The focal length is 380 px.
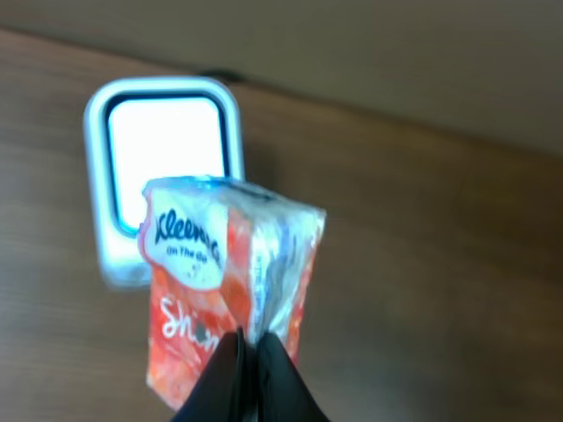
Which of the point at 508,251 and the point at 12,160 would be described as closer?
the point at 12,160

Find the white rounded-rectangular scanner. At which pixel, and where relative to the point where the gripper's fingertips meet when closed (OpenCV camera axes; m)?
(167, 141), offset (-0.061, -0.077, 0.131)

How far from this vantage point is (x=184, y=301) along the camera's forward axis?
0.109 m

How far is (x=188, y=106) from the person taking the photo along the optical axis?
22.8 cm

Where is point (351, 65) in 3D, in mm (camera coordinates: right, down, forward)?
(55, -117, 310)

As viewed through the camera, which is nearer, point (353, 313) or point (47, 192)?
point (47, 192)

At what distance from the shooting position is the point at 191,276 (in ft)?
0.346

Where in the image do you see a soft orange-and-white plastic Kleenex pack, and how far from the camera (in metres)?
(232,276), 0.095 metres

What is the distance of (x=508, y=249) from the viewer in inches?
15.18

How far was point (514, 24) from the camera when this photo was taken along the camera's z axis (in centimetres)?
25.7

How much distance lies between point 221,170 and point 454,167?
0.261m

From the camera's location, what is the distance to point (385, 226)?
0.350 meters

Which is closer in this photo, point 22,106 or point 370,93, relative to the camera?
point 22,106

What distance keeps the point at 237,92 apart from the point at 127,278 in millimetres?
192

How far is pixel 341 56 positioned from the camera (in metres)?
0.302

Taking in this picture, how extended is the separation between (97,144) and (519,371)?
39.0 centimetres

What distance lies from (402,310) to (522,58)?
0.213m

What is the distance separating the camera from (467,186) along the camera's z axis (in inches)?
15.39

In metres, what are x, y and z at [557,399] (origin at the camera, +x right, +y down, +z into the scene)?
(0.244, 0.167, 0.357)
